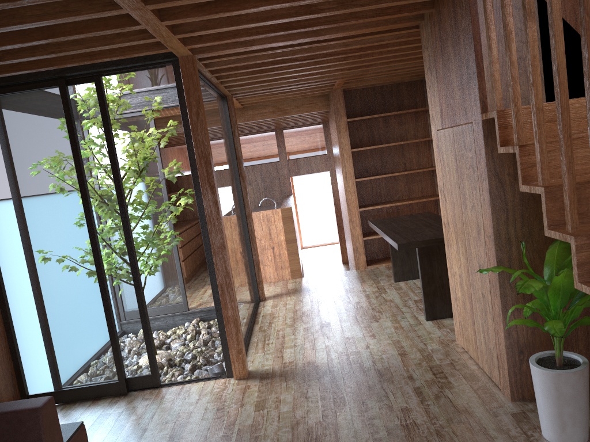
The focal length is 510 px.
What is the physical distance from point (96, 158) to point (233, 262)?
55.3 inches

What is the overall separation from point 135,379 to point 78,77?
7.18 ft

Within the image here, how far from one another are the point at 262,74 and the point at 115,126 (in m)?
1.36

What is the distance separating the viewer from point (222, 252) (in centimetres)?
359

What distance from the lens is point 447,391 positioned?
307 cm

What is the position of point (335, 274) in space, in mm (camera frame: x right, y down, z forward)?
(406, 646, 6550)

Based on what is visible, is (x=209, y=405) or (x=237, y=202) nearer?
(x=209, y=405)

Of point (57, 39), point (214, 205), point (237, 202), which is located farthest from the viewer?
point (237, 202)

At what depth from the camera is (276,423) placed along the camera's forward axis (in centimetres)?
299

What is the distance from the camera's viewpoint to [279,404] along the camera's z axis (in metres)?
3.22

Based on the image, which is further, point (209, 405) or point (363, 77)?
point (363, 77)

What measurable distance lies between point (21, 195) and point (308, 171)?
5802 mm

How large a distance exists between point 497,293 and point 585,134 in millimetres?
932

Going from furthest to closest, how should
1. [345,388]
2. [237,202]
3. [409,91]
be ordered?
[409,91] → [237,202] → [345,388]

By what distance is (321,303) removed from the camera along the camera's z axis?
17.5 feet

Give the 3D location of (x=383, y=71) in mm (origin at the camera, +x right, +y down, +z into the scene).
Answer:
(862, -1647, 5499)

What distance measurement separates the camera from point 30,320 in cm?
366

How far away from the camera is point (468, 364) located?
133 inches

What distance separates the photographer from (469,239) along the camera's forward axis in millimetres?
3151

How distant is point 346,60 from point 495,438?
10.6 feet

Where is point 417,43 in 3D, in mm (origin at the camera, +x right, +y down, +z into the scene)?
(938, -1486, 4202)

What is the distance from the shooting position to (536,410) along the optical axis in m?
2.72

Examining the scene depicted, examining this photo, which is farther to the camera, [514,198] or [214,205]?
[214,205]
